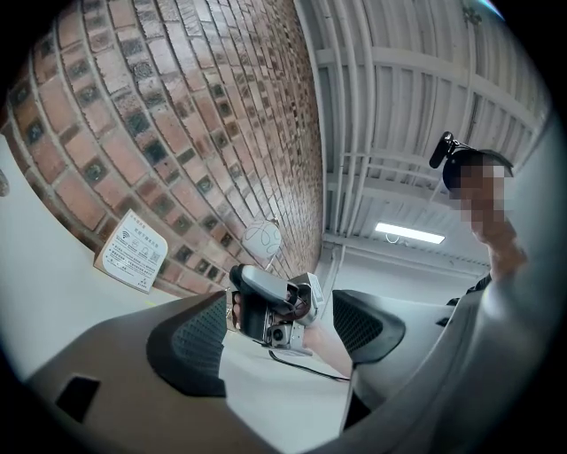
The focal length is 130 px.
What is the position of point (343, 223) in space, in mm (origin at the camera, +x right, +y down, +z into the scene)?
(1157, -22, 2332)

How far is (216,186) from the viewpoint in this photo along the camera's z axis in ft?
1.235

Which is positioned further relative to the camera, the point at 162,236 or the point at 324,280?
the point at 324,280

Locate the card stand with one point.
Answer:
(131, 250)

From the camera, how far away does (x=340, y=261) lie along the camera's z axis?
9.172 feet

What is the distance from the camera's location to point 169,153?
234 millimetres

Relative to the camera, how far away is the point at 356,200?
186.2 cm

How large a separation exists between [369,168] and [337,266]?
2134mm

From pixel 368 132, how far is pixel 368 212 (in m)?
1.717

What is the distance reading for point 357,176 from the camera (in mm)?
1639

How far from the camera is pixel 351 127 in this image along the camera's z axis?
117.1 centimetres

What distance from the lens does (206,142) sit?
30.8 cm

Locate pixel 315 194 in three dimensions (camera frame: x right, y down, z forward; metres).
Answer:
(0.410, -0.344, 1.504)

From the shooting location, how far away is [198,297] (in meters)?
0.068

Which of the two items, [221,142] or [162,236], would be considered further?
[221,142]

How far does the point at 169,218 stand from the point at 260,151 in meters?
0.420

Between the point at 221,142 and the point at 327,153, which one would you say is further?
the point at 327,153

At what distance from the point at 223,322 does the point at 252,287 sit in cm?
8.8
